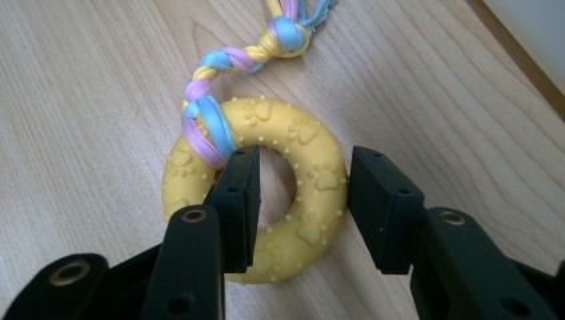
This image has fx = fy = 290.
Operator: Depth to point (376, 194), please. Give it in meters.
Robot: Approx. 0.07 m
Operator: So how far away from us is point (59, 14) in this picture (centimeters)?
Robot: Approx. 15 cm
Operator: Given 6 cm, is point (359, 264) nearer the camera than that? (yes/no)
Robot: No
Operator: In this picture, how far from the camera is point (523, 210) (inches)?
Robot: Approx. 4 in
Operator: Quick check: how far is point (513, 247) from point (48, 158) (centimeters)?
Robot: Approx. 20 cm
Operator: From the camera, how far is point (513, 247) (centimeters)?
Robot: Approx. 11 cm
